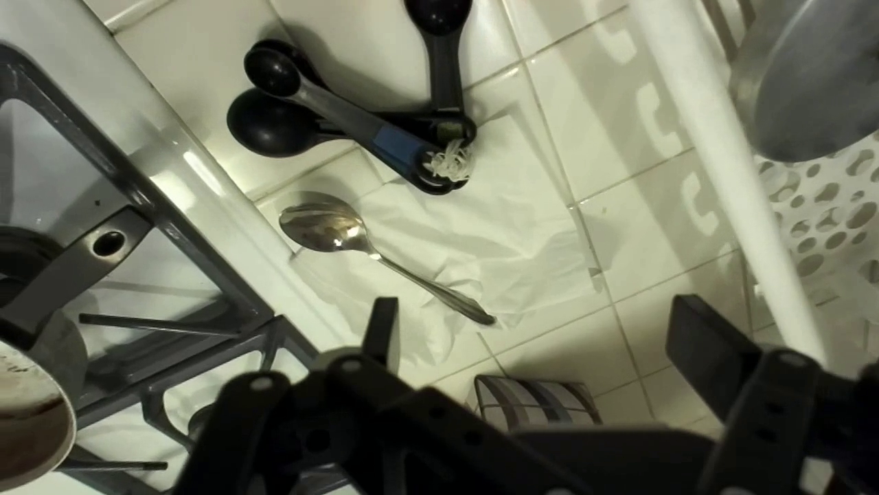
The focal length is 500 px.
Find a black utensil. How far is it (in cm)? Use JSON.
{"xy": [401, 150], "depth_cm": 30.2}
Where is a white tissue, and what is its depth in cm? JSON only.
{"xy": [486, 238], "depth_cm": 36.4}
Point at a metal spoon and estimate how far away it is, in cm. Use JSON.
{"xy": [321, 224], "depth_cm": 32.4}
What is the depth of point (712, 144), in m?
0.219
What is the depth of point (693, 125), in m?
0.215
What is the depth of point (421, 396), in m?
0.096
